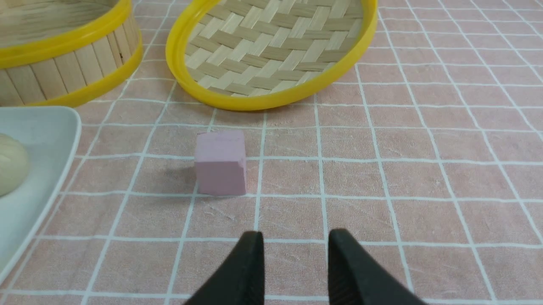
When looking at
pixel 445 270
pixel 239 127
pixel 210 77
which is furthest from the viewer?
pixel 210 77

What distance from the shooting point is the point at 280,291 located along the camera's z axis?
232 mm

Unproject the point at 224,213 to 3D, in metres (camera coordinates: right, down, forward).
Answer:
(-0.040, 0.039, 0.275)

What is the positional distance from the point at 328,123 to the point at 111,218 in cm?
19.6

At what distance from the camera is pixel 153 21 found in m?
0.513

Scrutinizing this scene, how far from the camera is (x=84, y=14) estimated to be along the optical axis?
464 mm

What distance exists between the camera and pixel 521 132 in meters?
0.339

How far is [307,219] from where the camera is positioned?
27.1 cm

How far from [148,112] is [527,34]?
0.463m

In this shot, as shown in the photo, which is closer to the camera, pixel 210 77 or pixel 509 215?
pixel 509 215

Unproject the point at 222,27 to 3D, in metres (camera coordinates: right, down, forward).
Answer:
(-0.066, -0.153, 0.447)

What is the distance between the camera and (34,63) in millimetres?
331

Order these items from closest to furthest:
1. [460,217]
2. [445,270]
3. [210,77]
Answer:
1. [445,270]
2. [460,217]
3. [210,77]

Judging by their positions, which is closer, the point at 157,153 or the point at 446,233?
the point at 446,233

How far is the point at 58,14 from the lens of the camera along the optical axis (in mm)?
465

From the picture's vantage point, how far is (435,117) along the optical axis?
357 mm

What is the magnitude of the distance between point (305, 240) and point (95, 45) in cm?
26.9

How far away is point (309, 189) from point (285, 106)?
0.110m

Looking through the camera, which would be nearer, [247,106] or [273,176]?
[273,176]

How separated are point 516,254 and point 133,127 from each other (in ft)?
1.032

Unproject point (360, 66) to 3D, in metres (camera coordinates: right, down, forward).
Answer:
(0.089, -0.103, 0.426)

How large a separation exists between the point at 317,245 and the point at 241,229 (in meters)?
0.053

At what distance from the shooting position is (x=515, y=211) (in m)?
0.275
